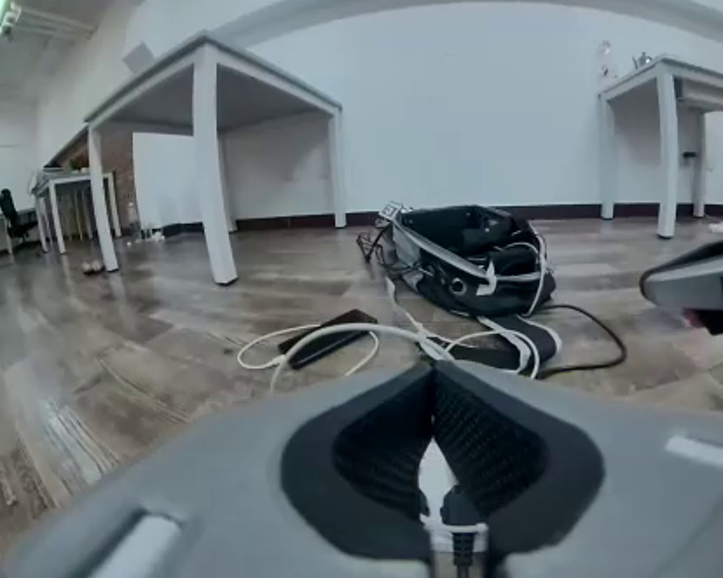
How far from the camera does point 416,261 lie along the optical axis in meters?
0.57

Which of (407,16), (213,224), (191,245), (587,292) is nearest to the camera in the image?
(587,292)

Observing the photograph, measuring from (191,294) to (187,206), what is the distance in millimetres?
1753

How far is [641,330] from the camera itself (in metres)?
0.29

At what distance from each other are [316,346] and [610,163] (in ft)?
5.56

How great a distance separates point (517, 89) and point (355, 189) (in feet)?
3.70

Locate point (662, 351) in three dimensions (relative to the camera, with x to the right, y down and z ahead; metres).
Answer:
(0.424, 0.123, 0.233)

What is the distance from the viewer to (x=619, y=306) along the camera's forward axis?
1.191ft

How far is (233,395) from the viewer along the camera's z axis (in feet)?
1.24

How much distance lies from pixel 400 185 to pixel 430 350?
1.29 m

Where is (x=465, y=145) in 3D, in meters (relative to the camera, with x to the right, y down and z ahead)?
(0.548, -0.786, 1.223)

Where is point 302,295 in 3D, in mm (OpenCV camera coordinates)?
(-150, 19, 700)

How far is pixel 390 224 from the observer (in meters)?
0.73

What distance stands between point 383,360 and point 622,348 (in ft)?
1.21

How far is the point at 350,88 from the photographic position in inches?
51.70

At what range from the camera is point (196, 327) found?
1.948 feet

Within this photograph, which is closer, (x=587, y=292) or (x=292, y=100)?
(x=587, y=292)

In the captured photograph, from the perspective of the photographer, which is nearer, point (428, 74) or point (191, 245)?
point (428, 74)

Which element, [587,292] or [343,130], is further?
[343,130]

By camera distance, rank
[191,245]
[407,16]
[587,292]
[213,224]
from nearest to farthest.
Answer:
[587,292] < [213,224] < [407,16] < [191,245]

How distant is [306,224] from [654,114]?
91.81 inches

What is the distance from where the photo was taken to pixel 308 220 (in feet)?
5.72

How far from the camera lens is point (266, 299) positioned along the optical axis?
70.7 cm
